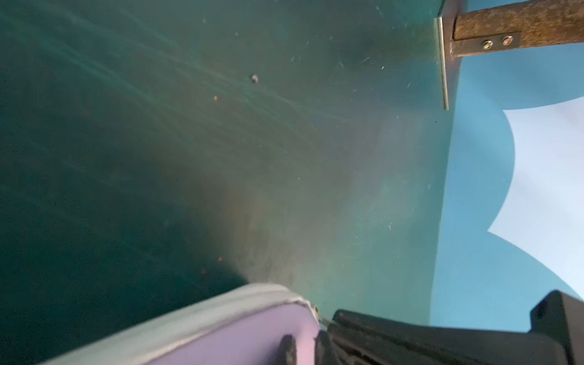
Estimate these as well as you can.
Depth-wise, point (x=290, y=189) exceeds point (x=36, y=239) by 71 millimeters.
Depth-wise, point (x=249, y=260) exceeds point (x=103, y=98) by 50 millimeters.
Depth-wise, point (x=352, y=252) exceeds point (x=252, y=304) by 118 millimeters.
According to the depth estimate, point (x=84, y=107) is 70 millimeters from the camera.
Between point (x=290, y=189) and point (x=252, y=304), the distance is 60 millimeters.
